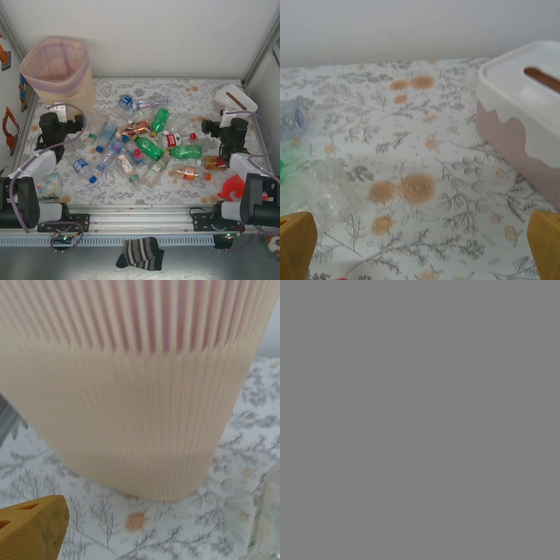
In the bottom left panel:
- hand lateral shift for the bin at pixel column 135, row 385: Left by 22 millimeters
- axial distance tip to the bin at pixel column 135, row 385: 43 millimeters
